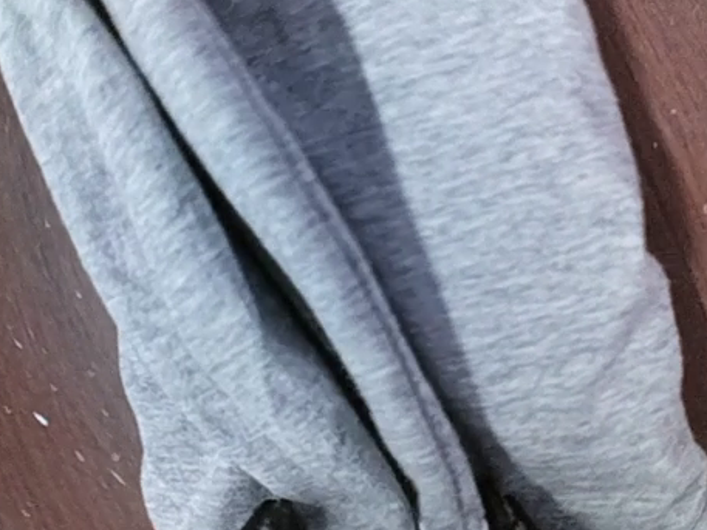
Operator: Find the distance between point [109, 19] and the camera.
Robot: roughly 71 mm
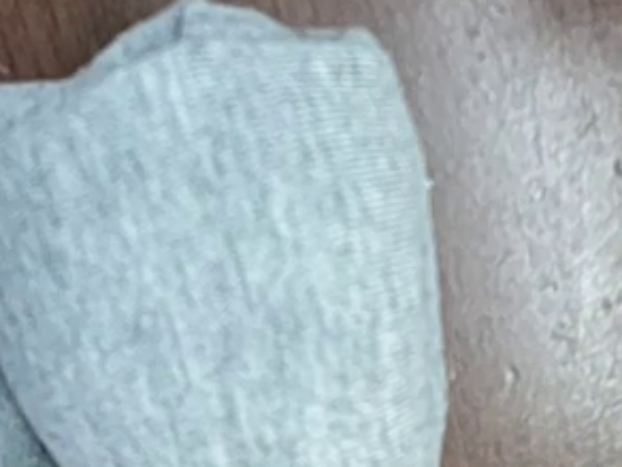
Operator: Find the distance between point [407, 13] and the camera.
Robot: roughly 100 mm
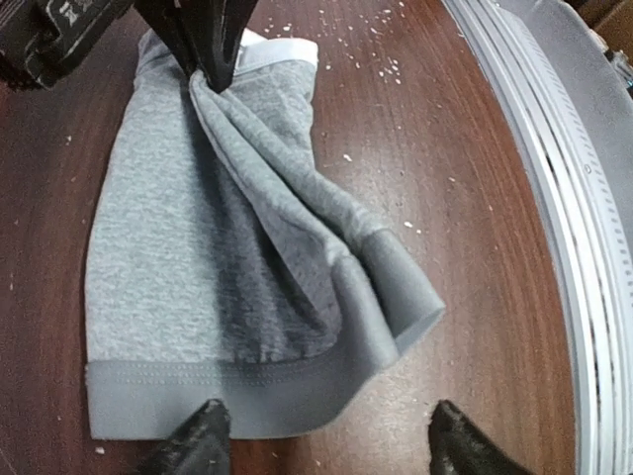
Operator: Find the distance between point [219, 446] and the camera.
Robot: roughly 82 mm
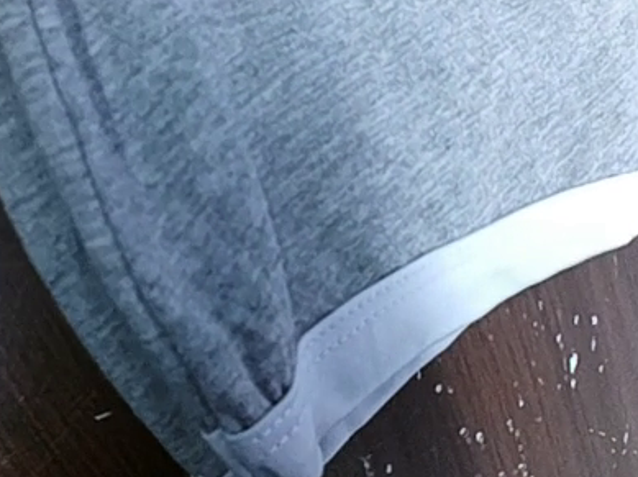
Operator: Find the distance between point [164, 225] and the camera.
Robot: roughly 77 mm
